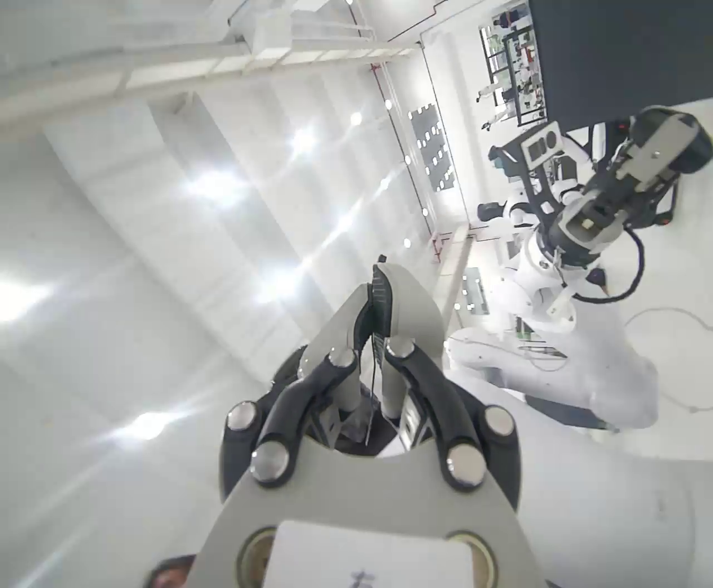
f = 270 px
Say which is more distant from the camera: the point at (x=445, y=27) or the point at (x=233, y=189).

the point at (x=445, y=27)

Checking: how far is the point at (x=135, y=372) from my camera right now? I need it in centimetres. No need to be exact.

222 centimeters

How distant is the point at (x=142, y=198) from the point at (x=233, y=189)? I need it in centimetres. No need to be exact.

94 centimeters

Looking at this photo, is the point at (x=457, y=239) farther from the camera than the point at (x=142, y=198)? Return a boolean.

true

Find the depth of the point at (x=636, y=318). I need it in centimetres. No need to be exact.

270 centimeters

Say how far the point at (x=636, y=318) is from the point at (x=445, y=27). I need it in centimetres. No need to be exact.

618 centimeters

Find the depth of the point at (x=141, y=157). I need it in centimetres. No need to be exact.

228 centimeters

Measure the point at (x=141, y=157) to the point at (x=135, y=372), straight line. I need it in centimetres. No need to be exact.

195 centimeters

